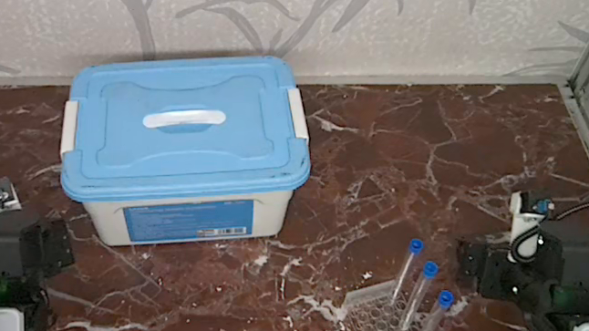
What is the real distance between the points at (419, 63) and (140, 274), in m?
0.657
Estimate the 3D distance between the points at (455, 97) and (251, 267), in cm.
51.5
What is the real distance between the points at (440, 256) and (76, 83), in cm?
60.3
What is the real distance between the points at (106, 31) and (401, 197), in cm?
58.5
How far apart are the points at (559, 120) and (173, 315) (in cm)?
76.2
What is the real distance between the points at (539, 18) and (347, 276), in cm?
59.3
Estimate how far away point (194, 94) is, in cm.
98.3
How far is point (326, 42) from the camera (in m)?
1.220
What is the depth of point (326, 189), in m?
1.094
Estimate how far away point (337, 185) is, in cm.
109.9
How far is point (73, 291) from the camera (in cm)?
96.9
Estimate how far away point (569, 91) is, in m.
1.266
